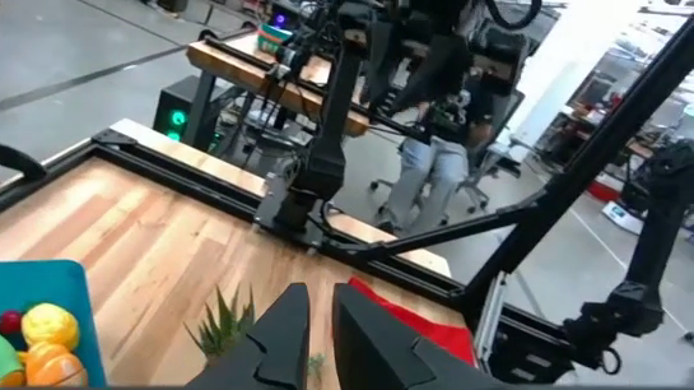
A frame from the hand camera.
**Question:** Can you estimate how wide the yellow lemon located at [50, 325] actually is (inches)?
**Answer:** 2.0 in or so.

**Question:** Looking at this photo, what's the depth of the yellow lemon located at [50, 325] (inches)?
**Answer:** Its depth is about 15.1 in.

